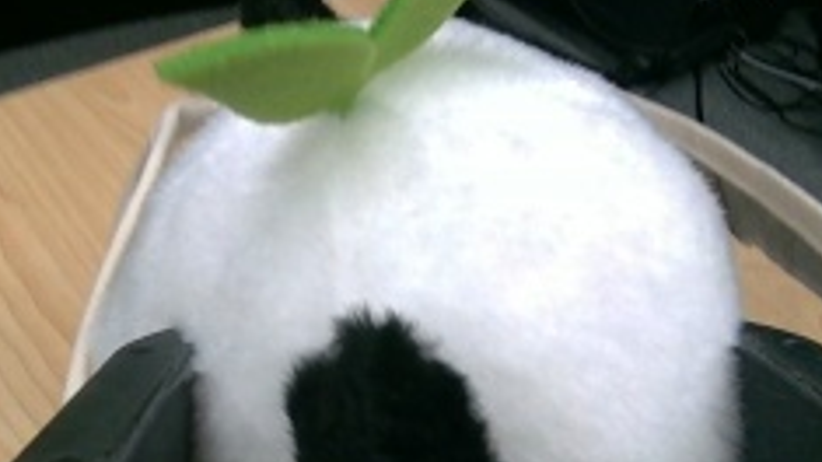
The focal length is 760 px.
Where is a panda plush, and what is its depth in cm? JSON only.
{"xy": [428, 351], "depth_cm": 8.1}
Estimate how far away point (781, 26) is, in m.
1.85
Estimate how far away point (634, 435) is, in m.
0.08
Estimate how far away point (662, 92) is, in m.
1.70
